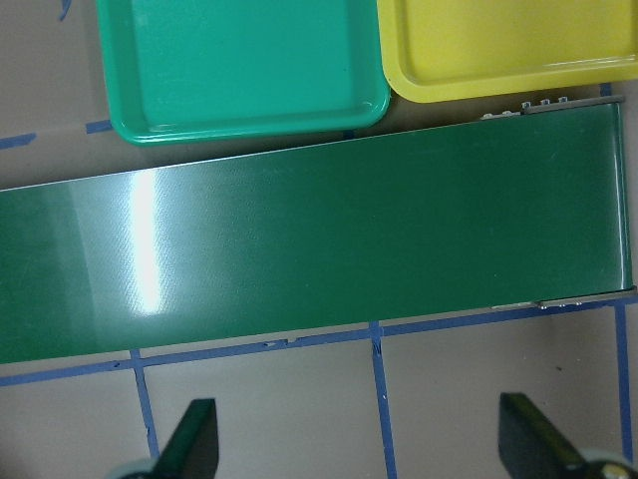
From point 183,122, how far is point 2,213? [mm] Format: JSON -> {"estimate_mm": 172}
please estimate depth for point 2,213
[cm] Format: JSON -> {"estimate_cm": 39.0}
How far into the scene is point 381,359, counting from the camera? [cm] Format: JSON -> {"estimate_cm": 46.3}
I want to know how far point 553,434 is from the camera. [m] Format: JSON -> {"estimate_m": 0.118}
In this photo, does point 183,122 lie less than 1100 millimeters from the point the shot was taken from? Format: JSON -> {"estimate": true}
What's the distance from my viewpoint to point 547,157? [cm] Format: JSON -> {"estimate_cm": 36.7}
